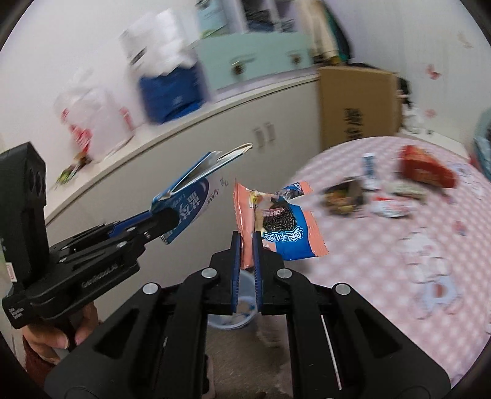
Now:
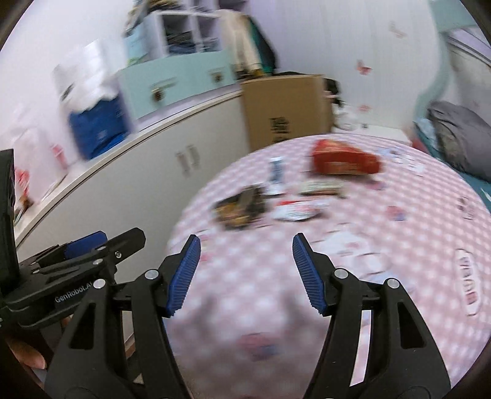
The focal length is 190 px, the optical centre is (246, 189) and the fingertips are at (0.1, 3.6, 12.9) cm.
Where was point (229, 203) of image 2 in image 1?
[336, 190]
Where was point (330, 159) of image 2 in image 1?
[418, 166]
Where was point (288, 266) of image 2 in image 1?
[383, 256]
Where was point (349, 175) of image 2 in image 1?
[429, 184]
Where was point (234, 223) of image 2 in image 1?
[340, 210]
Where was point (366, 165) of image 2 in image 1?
[444, 179]
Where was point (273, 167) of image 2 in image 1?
[365, 162]
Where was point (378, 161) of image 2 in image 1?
[453, 178]
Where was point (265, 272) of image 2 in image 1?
[366, 259]
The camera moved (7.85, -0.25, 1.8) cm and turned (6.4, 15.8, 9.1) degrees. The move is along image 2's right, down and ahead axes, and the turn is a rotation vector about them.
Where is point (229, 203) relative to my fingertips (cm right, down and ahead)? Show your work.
Same point in image 1: (336, 190)
Lens distortion: too large to triangulate
Depth by eye ≈ 24.7 cm
Right of the camera = (x - centre x) · depth / focal length = (229 - 246) · 24.7 / 190 = -2.2 cm
Down from the camera = (y - centre y) · depth / focal length = (203 - 189) · 24.7 / 190 = 1.8 cm
From the fingertips = (right, down, depth) - fingertips = (-2.2, 1.8, 24.7) - (0.1, 3.6, 12.9) = (-2.3, -1.8, 11.8) cm
Would the fingertips close on that exact spot? no
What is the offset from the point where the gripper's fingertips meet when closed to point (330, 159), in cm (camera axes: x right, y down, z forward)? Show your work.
Same point in image 1: (418, 166)
Lens distortion: too large to triangulate
Depth by eye ≈ 26.9 cm
Right of the camera ≈ 12.9 cm
Down from the camera ≈ -4.6 cm
From the fingertips = (right, down, depth) - fingertips = (12.9, -4.6, 26.9) - (0.1, 3.6, 12.9) = (12.8, -8.2, 14.0) cm
Would the fingertips close on that exact spot? no
